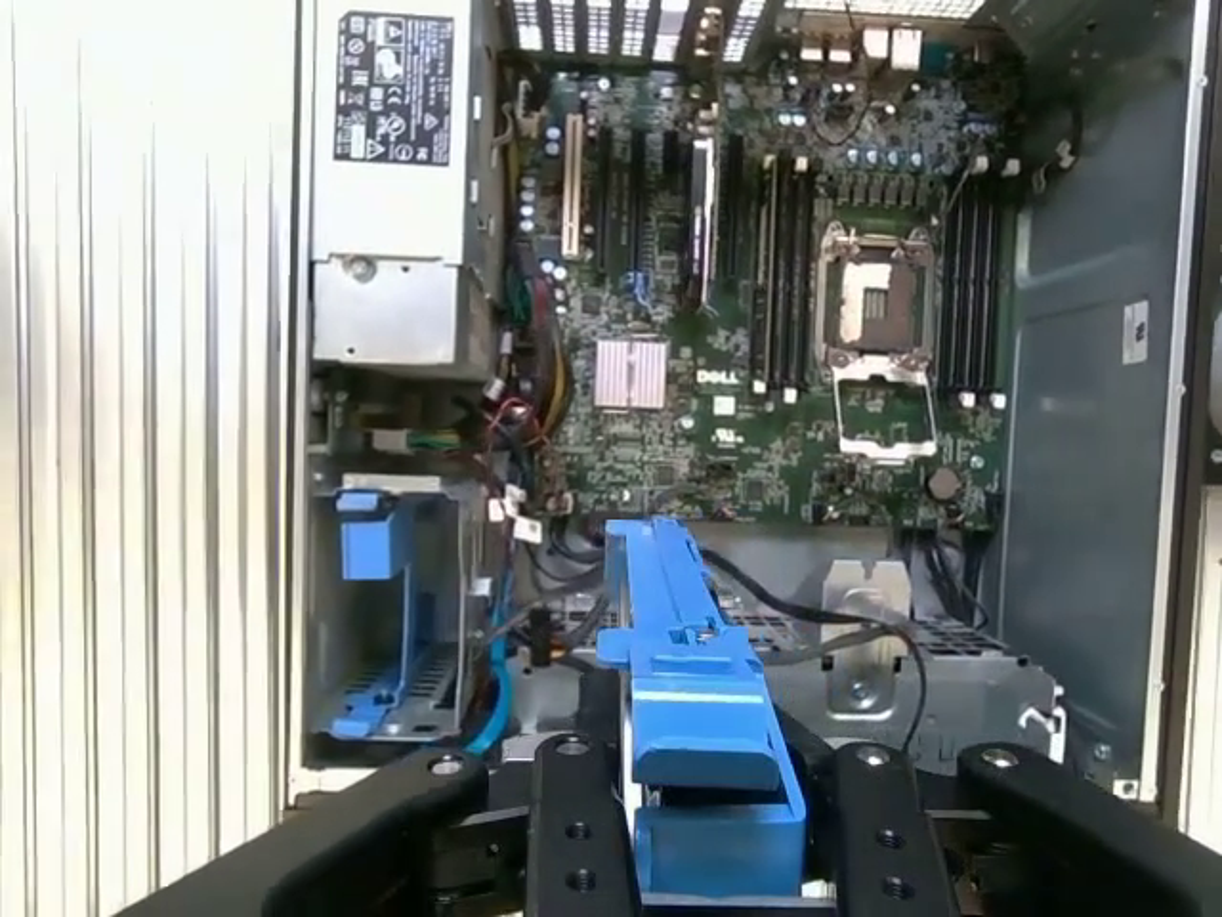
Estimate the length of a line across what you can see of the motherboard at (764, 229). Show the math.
Actual size ≈ 29.2 cm
Opposite edges: (754, 521), (770, 67)
Size in pixels = √((770 − 754)² + (521 − 67)²) = 454 px
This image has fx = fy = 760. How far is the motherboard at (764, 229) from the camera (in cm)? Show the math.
Depth = focal length × actual size ÷ size in pixels = 760 × 29.2 ÷ 454 = 48.9 cm
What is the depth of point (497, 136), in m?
0.431
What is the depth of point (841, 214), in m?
0.489
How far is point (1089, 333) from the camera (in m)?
0.419
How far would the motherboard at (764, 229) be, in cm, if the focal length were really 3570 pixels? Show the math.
Depth = focal length × actual size ÷ size in pixels = 3570 × 29.2 ÷ 454 = 229.6 cm
